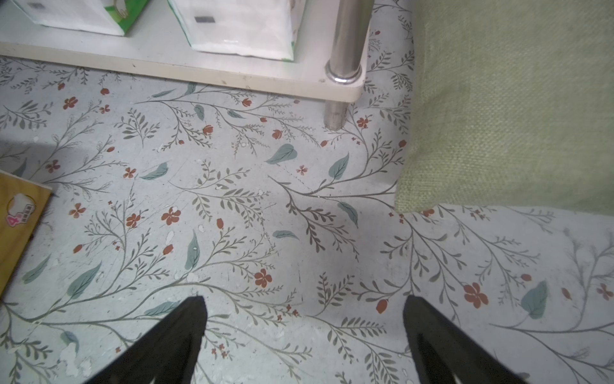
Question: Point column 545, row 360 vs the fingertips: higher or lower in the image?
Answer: In the image, point column 545, row 360 appears lower than the fingertips.

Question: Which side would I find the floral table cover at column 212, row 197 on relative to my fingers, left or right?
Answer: Confirmed: left.

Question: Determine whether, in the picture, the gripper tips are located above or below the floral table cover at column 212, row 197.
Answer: The gripper tips appear below the floral table cover at column 212, row 197 in the picture.

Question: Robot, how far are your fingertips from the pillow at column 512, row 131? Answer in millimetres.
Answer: 146 mm from the fingertips.

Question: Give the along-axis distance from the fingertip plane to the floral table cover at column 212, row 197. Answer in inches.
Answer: Around 4.9 in to go.

